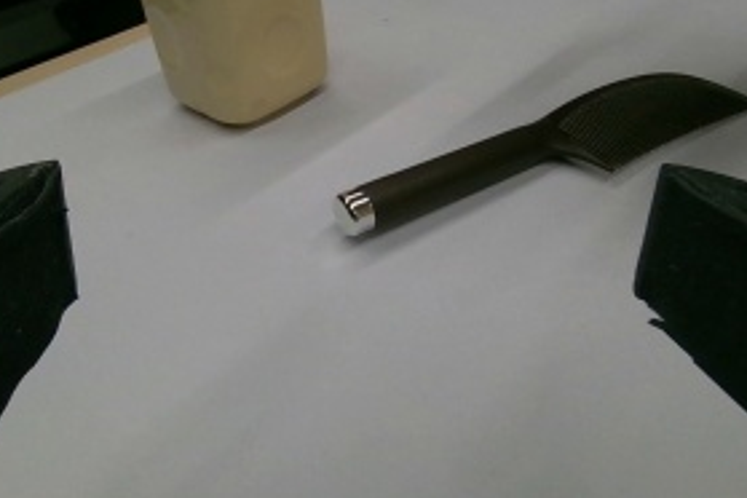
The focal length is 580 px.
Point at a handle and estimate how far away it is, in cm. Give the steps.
Location: (405, 194)
Endpoints: (437, 159), (453, 202)
Span in pixels = √((453 - 437)² + (202 - 159)²) = 46 px
Physical span ≈ 2.0 cm
Distance from the camera = focal length · physical span / span in pixels = 580 · 2.0 / 46 = 25.2 cm
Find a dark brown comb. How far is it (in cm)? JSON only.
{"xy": [646, 108], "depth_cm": 28.3}
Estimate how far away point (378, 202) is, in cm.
23.4
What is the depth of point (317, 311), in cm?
21.7
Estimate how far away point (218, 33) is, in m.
0.299
